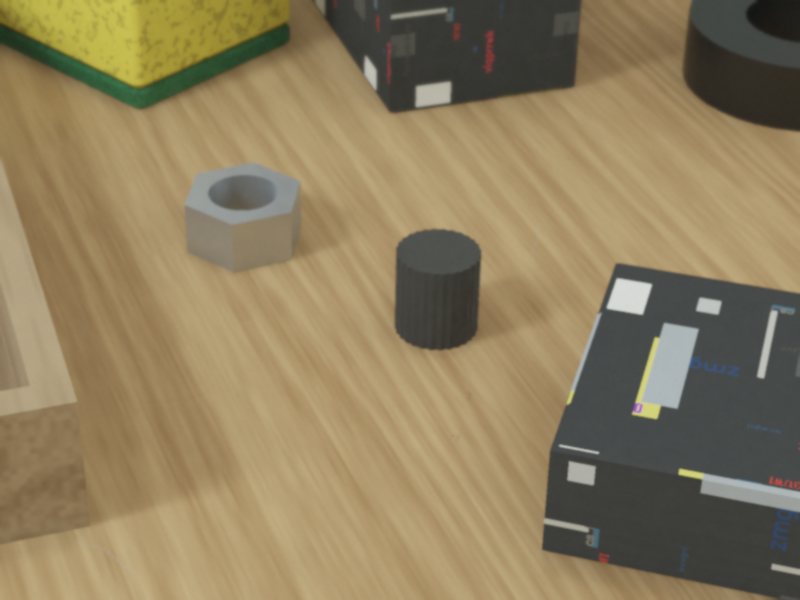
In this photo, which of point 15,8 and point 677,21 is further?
point 677,21

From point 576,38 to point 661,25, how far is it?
0.055 m

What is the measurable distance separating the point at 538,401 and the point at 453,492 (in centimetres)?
3.6

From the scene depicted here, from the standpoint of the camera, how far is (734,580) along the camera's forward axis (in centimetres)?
34.1

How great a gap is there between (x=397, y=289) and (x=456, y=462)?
0.049 metres

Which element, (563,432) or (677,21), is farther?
(677,21)

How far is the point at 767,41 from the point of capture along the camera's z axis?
49.6cm

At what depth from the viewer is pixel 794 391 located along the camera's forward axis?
0.351 m

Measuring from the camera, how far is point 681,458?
1.094 feet

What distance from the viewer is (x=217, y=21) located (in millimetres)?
505

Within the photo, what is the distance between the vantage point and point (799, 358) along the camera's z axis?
36.0 centimetres

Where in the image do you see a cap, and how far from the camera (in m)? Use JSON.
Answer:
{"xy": [437, 289], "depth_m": 0.397}

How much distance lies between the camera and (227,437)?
37.8 centimetres

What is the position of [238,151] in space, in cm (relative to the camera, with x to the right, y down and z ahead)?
(-4.3, -3.9, 47.9)

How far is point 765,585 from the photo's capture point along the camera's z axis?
33.9 centimetres

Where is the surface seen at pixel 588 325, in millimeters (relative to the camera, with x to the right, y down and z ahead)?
(43, 6, 415)

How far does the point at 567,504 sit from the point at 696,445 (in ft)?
0.088

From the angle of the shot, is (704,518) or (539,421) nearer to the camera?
(704,518)
